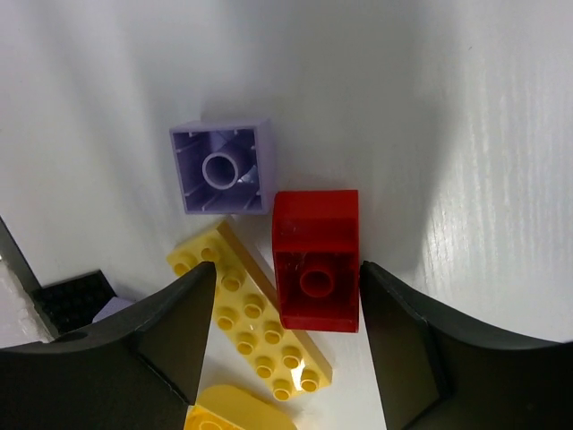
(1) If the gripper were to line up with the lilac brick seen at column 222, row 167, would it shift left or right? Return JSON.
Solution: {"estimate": "left"}
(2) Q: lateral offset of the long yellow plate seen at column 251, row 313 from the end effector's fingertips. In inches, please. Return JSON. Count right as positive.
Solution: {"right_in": -0.6}
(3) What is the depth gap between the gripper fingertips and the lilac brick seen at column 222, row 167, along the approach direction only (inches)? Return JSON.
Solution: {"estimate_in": 0.6}
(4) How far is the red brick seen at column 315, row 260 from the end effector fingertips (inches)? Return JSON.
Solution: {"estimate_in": 0.8}
